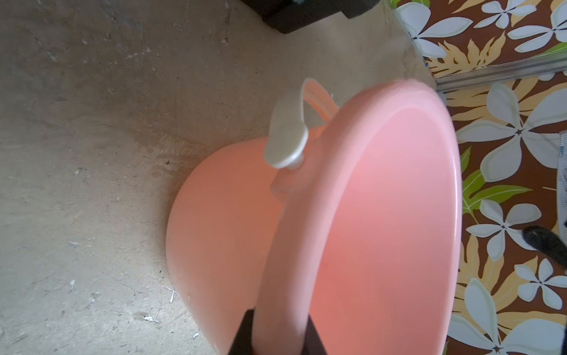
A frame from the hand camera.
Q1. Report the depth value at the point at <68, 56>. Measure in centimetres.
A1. 17.1 cm

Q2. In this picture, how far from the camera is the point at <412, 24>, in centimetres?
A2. 60.4 cm

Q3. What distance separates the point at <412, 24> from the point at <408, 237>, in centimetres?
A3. 59.8 cm

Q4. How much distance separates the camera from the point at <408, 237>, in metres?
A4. 0.199 m

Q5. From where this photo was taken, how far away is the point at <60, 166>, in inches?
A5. 6.7 in

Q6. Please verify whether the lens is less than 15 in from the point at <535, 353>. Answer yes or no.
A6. no

